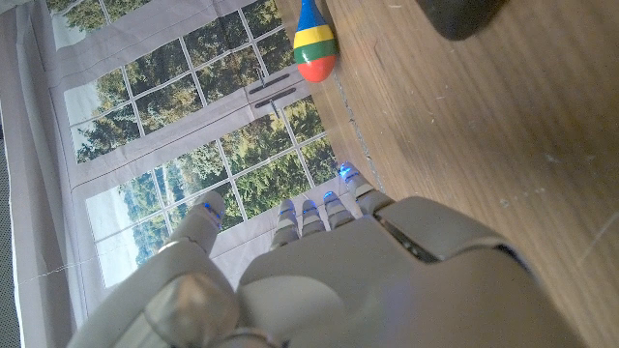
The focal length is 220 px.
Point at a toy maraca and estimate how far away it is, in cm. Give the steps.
Pixel: (314, 40)
Edges: (294, 41), (335, 41)
Apparent span = 335 − 294 = 41 px
Actual span ≈ 5.2 cm
Distance = focal length × actual span / apparent span = 220 × 5.2 / 41 = 27.9 cm
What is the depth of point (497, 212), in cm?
13.3
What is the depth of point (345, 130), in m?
0.401
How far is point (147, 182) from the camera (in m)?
0.611
